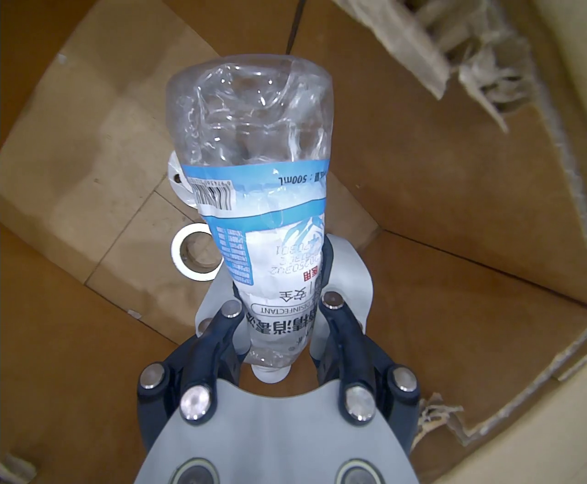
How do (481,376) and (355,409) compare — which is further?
(481,376)

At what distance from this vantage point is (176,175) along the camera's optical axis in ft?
0.578

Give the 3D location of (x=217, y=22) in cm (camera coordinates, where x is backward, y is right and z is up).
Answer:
(-11.6, -3.8, 12.3)

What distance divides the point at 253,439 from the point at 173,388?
26 millimetres

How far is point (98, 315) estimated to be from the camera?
187mm

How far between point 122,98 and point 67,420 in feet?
0.720

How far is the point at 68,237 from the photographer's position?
7.21 inches

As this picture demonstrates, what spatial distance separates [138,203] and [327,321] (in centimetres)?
18.5

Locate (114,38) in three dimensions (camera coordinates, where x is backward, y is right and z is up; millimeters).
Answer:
(-147, -126, 151)

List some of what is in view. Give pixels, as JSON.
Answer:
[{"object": "clear plastic bottle", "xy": [257, 184]}]

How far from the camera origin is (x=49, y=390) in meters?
0.125

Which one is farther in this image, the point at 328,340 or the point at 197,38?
the point at 197,38

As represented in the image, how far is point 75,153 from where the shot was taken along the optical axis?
0.545 ft

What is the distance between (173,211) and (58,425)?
0.155 m

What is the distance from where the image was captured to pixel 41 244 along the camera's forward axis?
0.595ft

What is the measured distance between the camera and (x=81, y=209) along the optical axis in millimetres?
179

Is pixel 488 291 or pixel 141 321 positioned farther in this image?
pixel 141 321

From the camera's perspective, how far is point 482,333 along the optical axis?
9.8 centimetres
